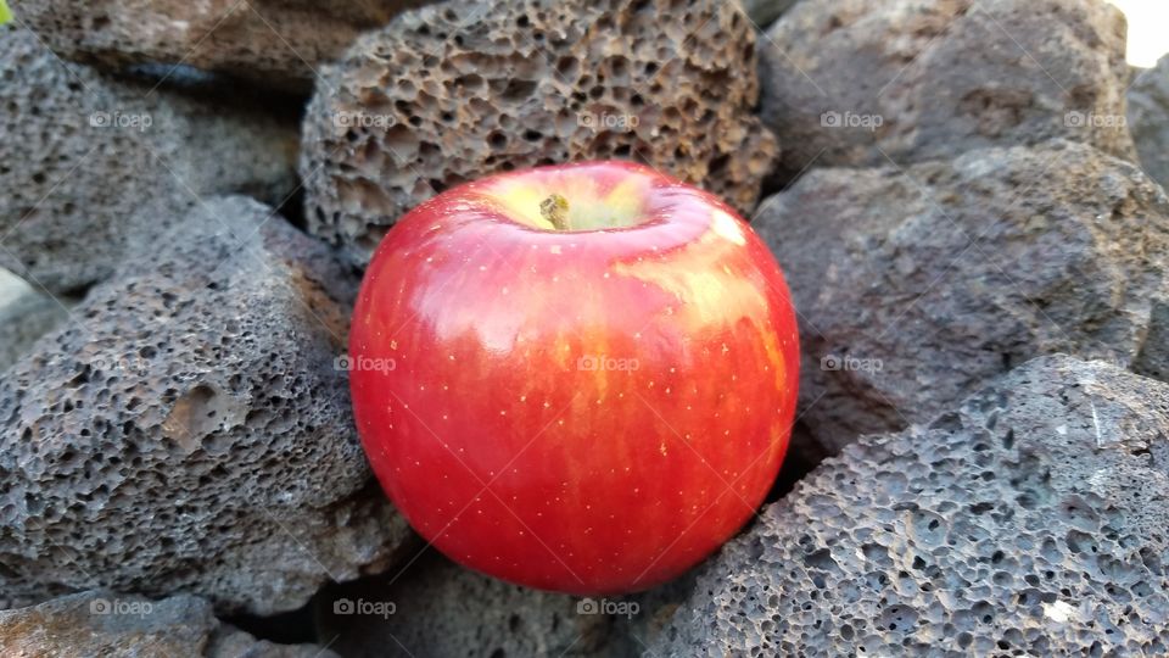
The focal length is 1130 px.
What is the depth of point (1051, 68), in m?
0.255
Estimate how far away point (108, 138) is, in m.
0.269
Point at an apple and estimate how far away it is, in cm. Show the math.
Position in the image: (576, 374)
Endpoints: (350, 341), (792, 403)
Size in pixels = √((792 − 350)² + (403 − 341)²) = 446 px
Real size ≈ 7.9 cm
Depth = focal length × real size / size in pixels = 1130 × 7.9 / 446 = 20.0 cm
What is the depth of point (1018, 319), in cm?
23.0
